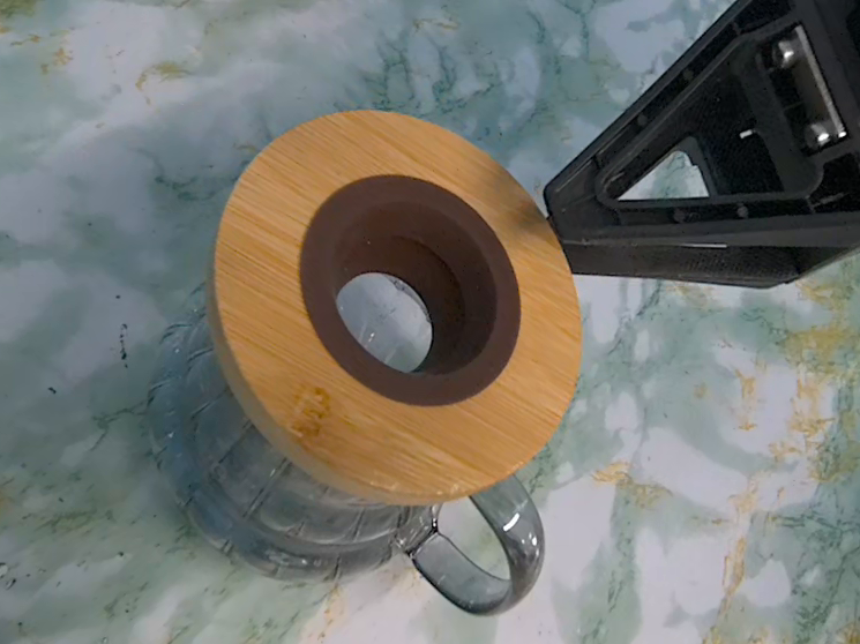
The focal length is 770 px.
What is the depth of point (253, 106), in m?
0.324
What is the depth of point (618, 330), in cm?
36.8
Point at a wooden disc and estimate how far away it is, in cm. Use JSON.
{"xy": [391, 449], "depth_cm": 17.9}
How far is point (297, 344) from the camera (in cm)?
17.8
